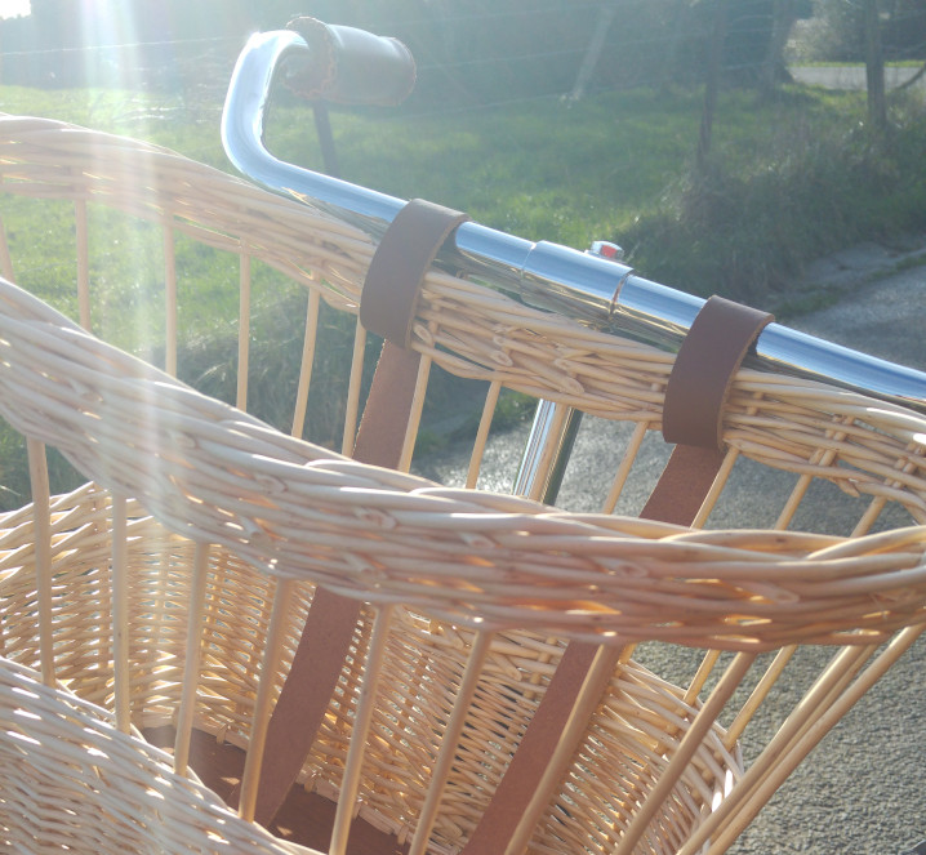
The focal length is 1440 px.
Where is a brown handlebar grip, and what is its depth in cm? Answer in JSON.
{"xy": [351, 66], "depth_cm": 78.0}
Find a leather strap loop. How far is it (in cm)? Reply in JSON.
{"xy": [368, 449], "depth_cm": 77.9}
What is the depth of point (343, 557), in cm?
51.8
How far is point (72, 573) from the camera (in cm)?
83.9
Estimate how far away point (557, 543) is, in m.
0.497
